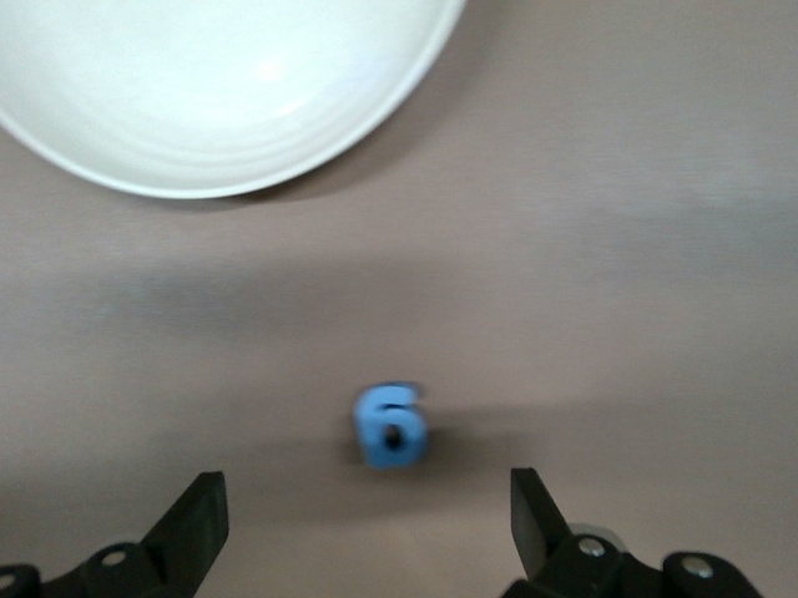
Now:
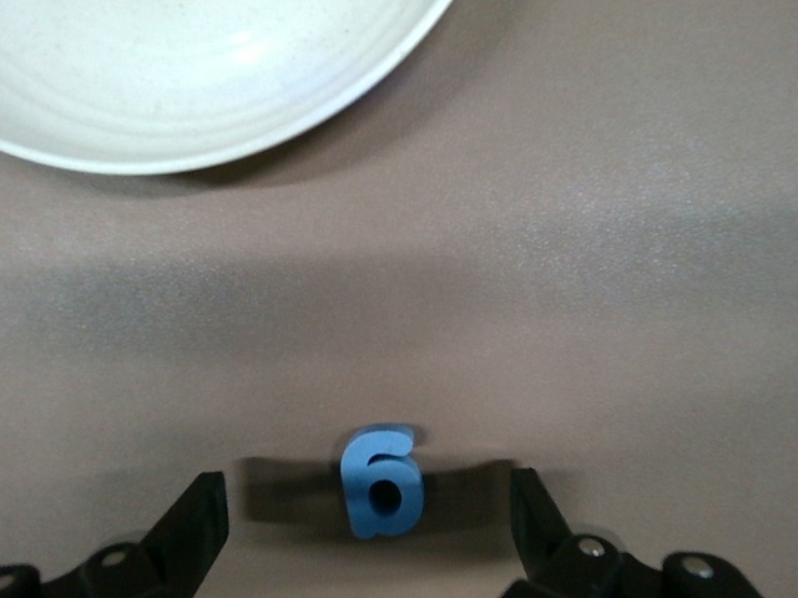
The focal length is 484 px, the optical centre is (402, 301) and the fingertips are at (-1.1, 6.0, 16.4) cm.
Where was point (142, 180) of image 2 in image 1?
[198, 200]
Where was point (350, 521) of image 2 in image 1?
[364, 455]
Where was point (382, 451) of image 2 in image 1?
[391, 402]
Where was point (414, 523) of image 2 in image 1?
[421, 458]
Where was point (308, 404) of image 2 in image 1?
[328, 367]
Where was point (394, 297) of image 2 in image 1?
[397, 285]
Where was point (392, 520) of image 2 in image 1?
[401, 455]
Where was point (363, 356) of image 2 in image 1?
[371, 332]
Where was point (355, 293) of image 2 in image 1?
[366, 282]
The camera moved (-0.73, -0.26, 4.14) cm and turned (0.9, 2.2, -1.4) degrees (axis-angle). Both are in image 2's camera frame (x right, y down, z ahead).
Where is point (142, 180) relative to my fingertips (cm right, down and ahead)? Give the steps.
Same point in image 1: (198, 200)
Lens distortion: small
With the camera's turn undone = (198, 200) rotated by (-0.9, -2.2, 1.4) degrees = (179, 201)
Disparity in x = 179 - 142 = 37 px
Pixels from centre = 179 - 402 = -223 px
Depth = (focal length · move right - pixels from centre · move ahead) / disparity = (484 · (-0.73) - (-223) · 4.14) / 37 = (-353.32 - (-923.22)) / 37 = 569.9 / 37 = 15.4 cm
Right of the camera = (x - centre x) · depth / focal length = (142 - 402) · 15.4 / 484 = -8.3 cm
Down from the camera = (y - centre y) · depth / focal length = (180 - 301) · 15.4 / 484 = -3.9 cm
From the fingertips = (right, down, depth) - fingertips = (-8.3, -3.9, 15.4) - (-1.1, 6.0, 16.4) = (-7.2, -9.9, -1.0) cm
Is that point where the fingertips would close? no
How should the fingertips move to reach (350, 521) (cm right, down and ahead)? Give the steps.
Same point in image 1: (364, 455)
Lens distortion: small
With the camera's turn undone = (364, 455) rotated by (-0.9, -2.2, 1.4) degrees = (341, 463)
Disparity in y = 463 - 521 = -58 px
Pixels from centre = 463 - 301 = 162 px
Depth = (focal length · move down - pixels from centre · move ahead) / disparity = (484 · (-0.26) - 162 · 4.14) / (-58) = (-125.84 - 670.68) / (-58) = -796.52 / (-58) = 13.7 cm
Right of the camera = (x - centre x) · depth / focal length = (350 - 402) · 13.7 / 484 = -1.5 cm
Down from the camera = (y - centre y) · depth / focal length = (521 - 301) · 13.7 / 484 = 6.2 cm
From the fingertips = (right, down, depth) - fingertips = (-1.5, 6.2, 13.7) - (-1.1, 6.0, 16.4) = (-0.4, 0.2, -2.7) cm
Is that point where the fingertips would close? maybe
